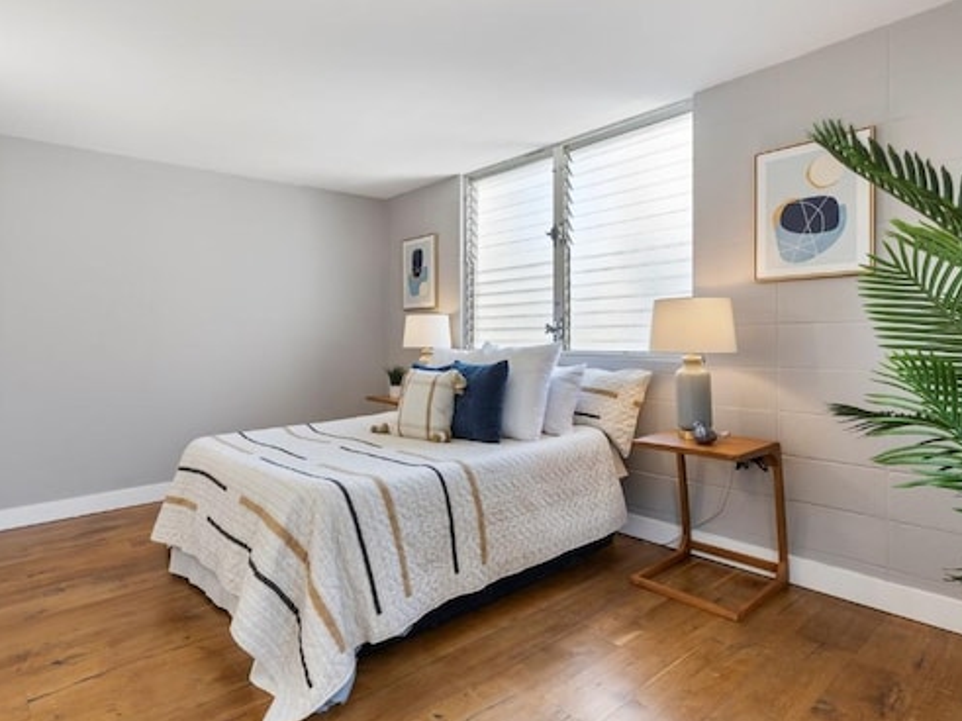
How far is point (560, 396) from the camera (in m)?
2.943
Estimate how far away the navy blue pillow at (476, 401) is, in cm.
276.7
